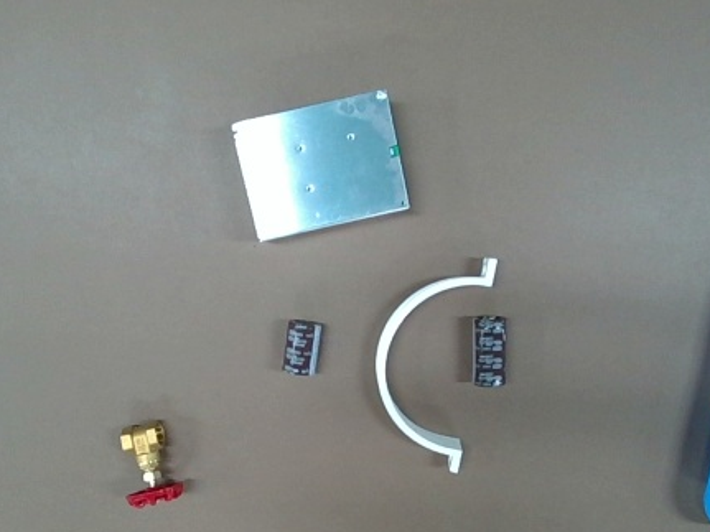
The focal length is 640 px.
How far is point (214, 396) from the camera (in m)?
0.602
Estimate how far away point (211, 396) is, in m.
0.602
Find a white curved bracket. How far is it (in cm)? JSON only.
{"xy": [448, 445], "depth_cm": 59.1}
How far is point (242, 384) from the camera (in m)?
0.600
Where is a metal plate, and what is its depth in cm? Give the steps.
Pixel: (320, 163)
Edge pixels: (246, 182), (397, 149)
Apparent span = √((397 - 246)² + (182 - 149)²) = 155 px
Real span ≈ 12.8 cm
Depth = focal length · real span / apparent span = 640 · 12.8 / 155 = 52.9 cm
